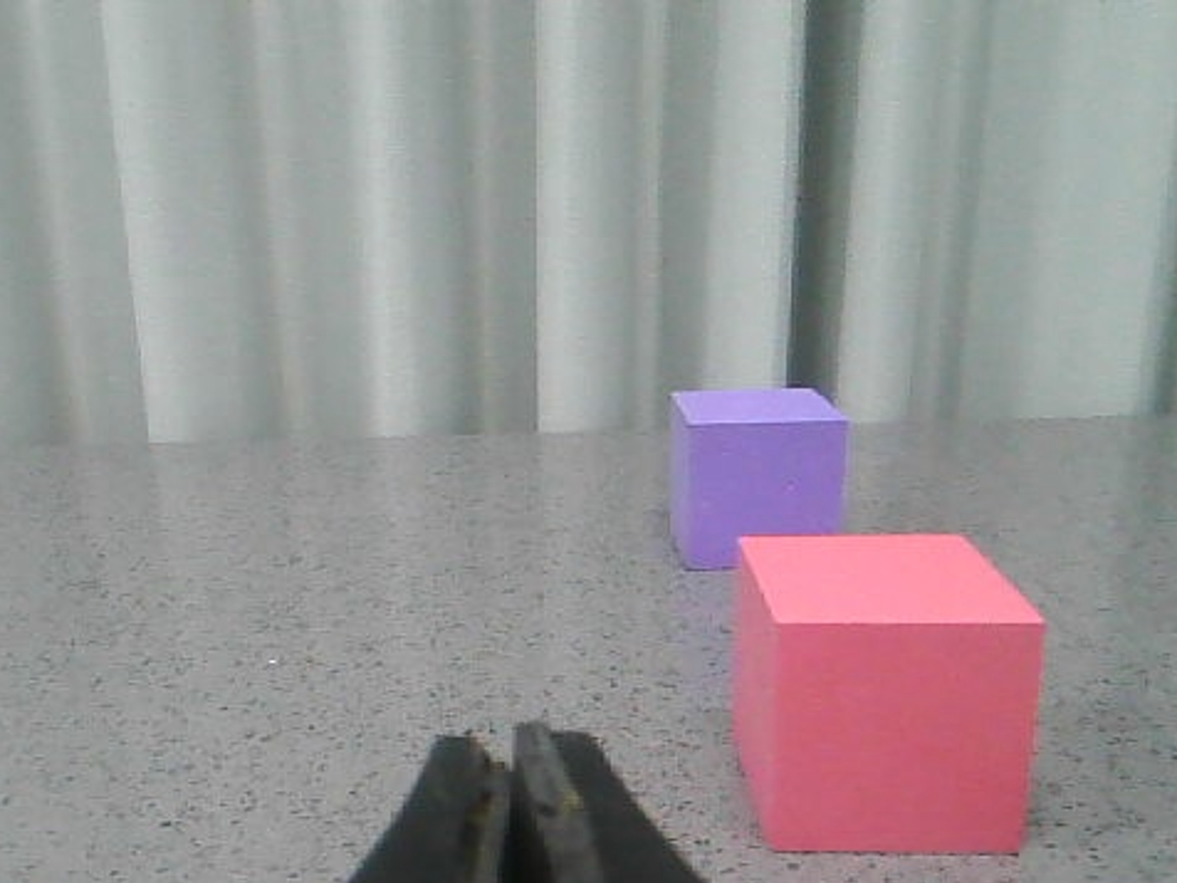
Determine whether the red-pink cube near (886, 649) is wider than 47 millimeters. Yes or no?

Yes.

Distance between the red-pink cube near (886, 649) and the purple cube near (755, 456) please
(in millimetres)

200 millimeters.

